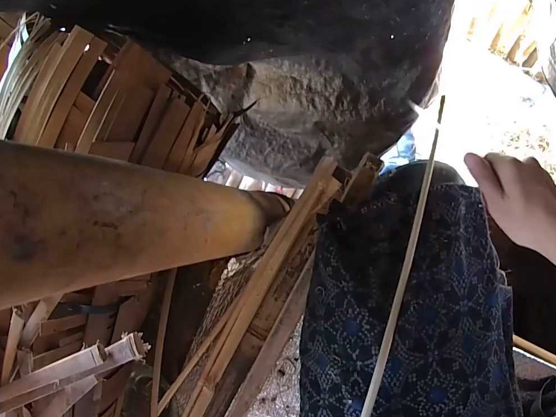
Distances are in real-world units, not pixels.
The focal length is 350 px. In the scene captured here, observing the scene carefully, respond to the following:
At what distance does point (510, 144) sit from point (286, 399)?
908 millimetres

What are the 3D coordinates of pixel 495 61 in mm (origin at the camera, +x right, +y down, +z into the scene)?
(687, -517, 908)

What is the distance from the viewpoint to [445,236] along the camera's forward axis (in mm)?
338

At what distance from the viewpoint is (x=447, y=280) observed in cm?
31.8

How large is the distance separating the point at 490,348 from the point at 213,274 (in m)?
0.411

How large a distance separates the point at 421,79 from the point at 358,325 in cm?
30.4

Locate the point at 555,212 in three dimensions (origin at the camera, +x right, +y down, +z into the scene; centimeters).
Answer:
(23.8, -0.1, 22.9)

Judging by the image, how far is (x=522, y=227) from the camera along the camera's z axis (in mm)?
247

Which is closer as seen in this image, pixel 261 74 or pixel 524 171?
pixel 524 171

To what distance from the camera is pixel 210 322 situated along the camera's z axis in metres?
0.515

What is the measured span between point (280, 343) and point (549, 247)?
1.189 feet

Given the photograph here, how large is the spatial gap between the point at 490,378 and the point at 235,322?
34.0 cm

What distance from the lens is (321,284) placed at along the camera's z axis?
0.372 m

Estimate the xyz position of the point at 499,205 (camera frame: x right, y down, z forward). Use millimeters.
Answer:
(197, -5, 265)

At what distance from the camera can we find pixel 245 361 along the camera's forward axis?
18.38 inches

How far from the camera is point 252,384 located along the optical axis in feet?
1.529

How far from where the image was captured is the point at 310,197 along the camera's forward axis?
434 mm

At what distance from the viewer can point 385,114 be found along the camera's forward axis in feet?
1.579

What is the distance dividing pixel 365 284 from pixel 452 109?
833 mm
